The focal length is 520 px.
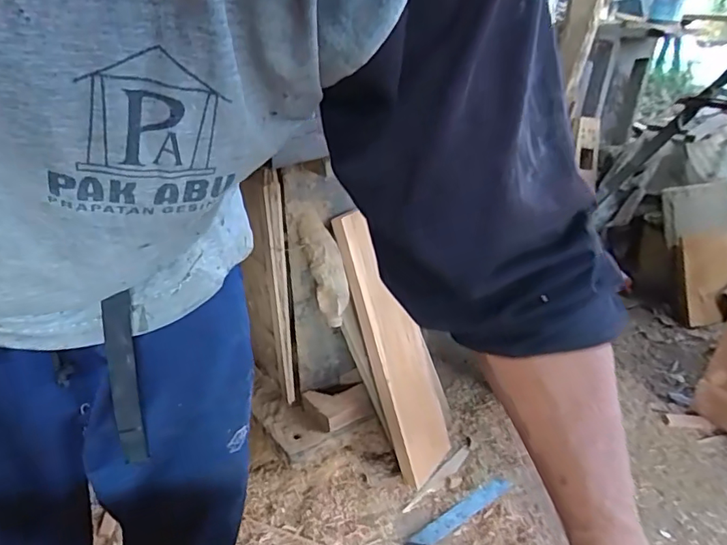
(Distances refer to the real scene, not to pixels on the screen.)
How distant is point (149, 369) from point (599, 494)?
1.244 ft

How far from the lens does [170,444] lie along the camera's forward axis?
50.7 centimetres

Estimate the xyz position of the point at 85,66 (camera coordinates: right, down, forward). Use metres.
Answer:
(-0.112, -0.083, 0.199)

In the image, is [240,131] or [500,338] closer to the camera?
[240,131]

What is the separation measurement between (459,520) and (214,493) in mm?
772

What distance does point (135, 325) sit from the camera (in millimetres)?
443

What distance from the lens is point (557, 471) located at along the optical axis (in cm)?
35.2

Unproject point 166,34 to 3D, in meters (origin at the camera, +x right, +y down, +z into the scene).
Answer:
(-0.081, -0.096, 0.206)

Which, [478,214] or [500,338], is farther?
[500,338]

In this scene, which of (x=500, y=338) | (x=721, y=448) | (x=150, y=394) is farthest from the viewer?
(x=721, y=448)

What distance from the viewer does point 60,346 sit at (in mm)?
441

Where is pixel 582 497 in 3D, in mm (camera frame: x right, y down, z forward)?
(135, 142, 342)

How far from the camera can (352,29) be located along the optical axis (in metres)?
0.221

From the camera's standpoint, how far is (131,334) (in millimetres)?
443

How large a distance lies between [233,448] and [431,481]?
2.719 ft

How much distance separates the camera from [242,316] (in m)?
0.534

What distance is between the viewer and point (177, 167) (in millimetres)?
250

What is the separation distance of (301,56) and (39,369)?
1.327 feet

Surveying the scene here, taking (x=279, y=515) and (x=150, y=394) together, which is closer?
(x=150, y=394)

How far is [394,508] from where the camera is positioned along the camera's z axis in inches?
46.21

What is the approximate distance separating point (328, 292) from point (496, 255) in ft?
2.501

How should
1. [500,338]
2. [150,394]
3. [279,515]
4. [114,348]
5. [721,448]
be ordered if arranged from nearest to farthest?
1. [500,338]
2. [114,348]
3. [150,394]
4. [279,515]
5. [721,448]

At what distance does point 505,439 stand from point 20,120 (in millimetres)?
1378
